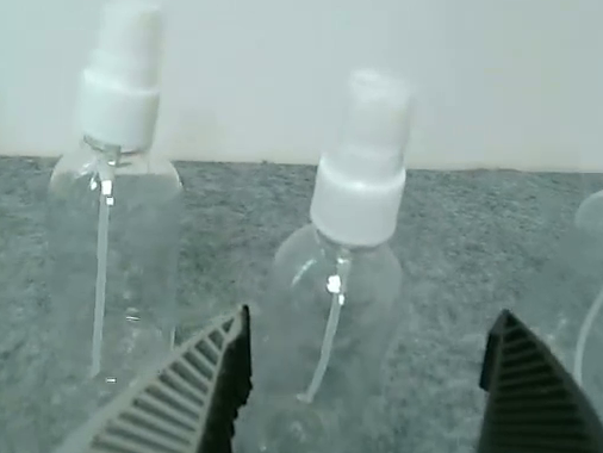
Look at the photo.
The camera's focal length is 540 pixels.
From the camera, how far is the point at (492, 444)? A rough figure will do.
Answer:
roughly 8 centimetres
Tell me the distance from the viewpoint to the point at (549, 415). A rough figure will do.
Answer:
roughly 8 centimetres
depth of the point at (298, 63)
A rough figure will do.
Answer:
roughly 38 centimetres
